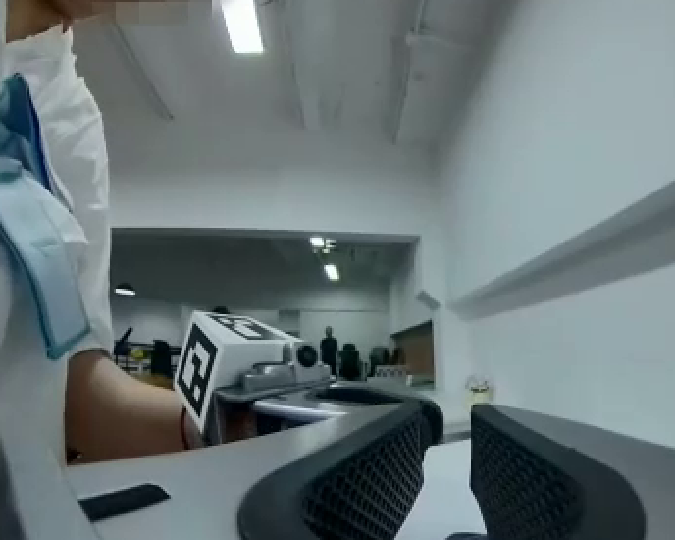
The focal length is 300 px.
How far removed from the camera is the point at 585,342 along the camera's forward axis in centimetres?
82.8

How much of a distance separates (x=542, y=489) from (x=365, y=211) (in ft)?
8.865

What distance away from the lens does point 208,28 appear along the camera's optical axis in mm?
1991

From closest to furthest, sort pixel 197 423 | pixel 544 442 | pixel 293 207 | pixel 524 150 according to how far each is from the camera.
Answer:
pixel 544 442 → pixel 197 423 → pixel 524 150 → pixel 293 207

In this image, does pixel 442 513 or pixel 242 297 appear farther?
pixel 242 297

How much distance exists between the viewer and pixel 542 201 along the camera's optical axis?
92.1 centimetres

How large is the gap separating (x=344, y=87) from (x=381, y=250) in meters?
3.055

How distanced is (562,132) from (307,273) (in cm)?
465.8

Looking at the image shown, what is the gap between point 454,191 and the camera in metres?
2.136

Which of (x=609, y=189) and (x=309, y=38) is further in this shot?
(x=309, y=38)

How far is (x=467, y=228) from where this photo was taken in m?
1.813

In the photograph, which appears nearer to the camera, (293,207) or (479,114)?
(479,114)

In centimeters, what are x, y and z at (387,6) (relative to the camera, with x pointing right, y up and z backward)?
(19.3, 174.7, -158.5)

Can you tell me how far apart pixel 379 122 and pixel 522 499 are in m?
3.200

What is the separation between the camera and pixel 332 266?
5.164 m

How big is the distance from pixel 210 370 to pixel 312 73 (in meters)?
2.593

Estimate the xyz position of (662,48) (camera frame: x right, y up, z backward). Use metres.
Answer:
(0.711, 0.556, -0.311)

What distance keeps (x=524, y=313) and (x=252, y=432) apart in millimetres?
1502

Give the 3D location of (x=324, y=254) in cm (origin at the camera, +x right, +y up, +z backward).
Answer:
(-22.1, 26.3, -518.4)

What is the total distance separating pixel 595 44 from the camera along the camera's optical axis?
1.767 feet

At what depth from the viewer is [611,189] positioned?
0.555 metres

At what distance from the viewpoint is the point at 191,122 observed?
308.6cm

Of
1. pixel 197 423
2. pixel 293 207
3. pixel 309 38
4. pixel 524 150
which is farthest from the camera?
pixel 293 207
